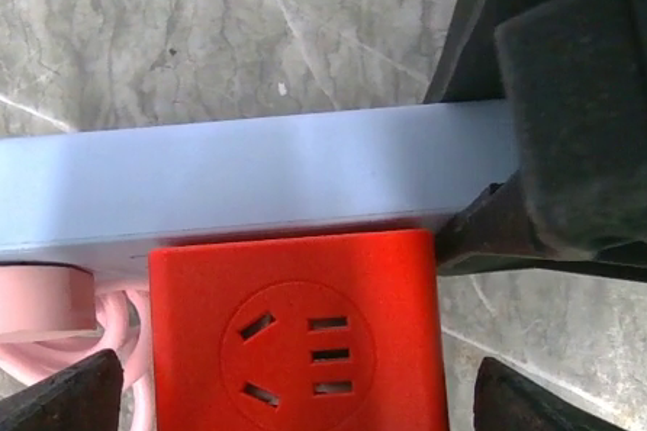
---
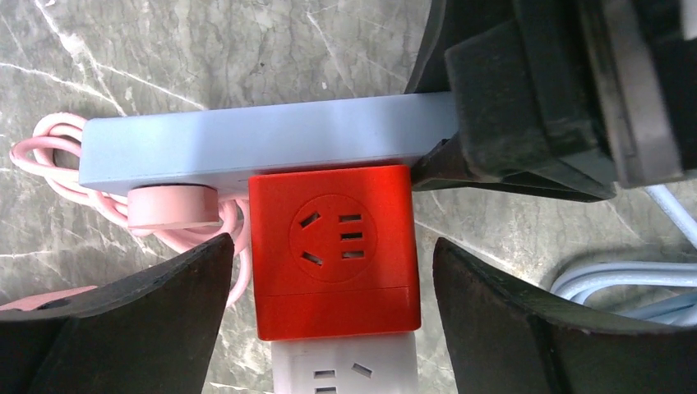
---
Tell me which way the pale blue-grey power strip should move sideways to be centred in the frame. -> right
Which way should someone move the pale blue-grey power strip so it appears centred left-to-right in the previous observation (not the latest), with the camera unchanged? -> right
